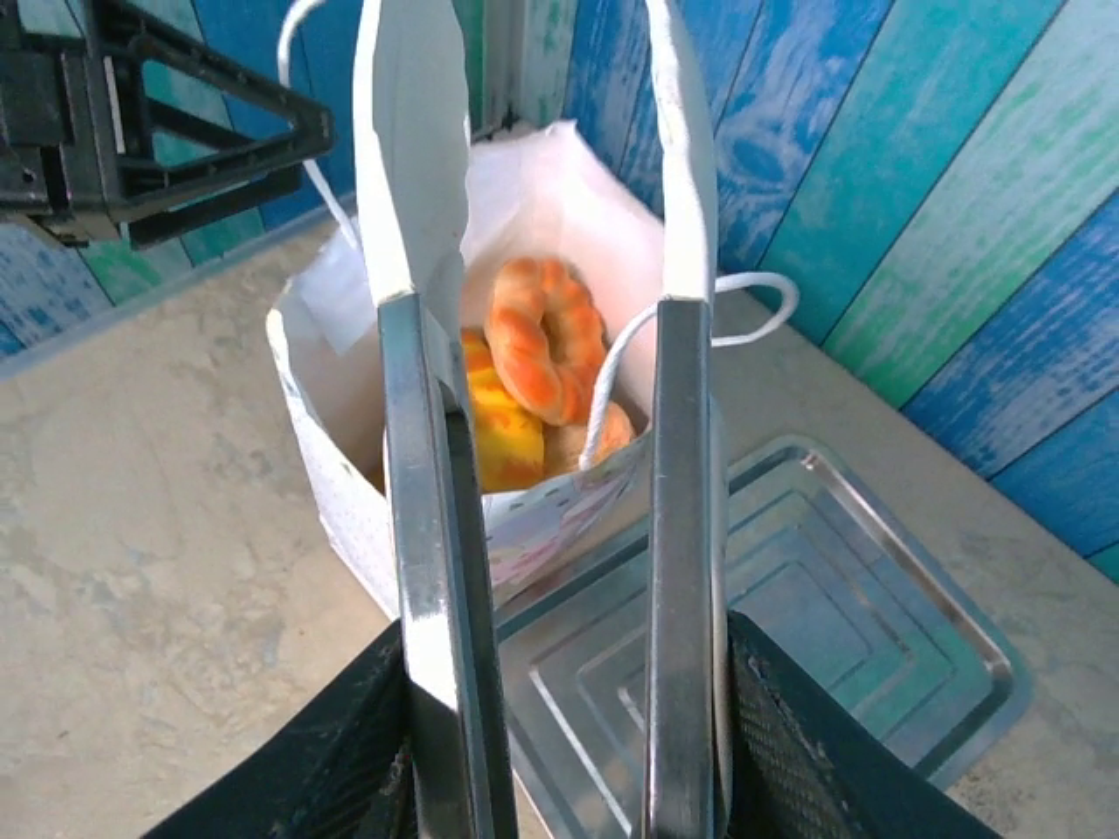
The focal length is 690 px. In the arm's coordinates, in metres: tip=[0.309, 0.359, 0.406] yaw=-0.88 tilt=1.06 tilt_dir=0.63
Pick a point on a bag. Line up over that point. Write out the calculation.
Bag: pixel (341, 472)
Spot straight below the gripper: (503, 810)
Gap right in the image ≈ -0.073 m
Gap up in the image ≈ 0.100 m
Image right, in the arm's axes = (cos(yaw), sin(yaw)) = (cos(-0.88), sin(-0.88)) = (0.637, -0.771)
Image up, in the arm's axes = (-sin(yaw), cos(yaw)) = (0.771, 0.637)
Move = gap right × image right + gap up × image up = -0.073 × (0.637, -0.771) + 0.100 × (0.771, 0.637) = (0.031, 0.120) m
Target = tip + move = (0.309, 0.359) + (0.031, 0.120) = (0.340, 0.479) m
Distance to move = √(0.031² + 0.120²) = 0.124 m
Lined up before moving (within 0.02 m)? 0.124 ≥ 0.02, so no
